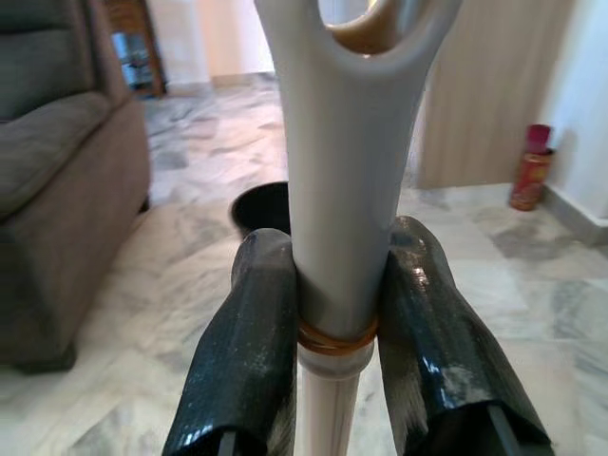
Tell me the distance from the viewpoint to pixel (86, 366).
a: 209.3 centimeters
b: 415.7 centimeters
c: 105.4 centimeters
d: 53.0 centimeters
c
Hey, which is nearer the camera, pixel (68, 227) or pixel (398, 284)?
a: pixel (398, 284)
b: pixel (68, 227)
a
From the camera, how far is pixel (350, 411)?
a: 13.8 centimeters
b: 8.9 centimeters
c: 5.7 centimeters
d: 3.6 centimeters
a
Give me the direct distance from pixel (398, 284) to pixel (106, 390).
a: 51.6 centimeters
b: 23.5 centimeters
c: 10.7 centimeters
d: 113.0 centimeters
d
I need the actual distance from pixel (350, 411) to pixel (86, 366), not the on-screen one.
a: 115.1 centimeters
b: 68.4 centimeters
a
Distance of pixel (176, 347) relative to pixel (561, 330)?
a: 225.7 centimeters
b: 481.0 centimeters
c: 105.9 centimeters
c
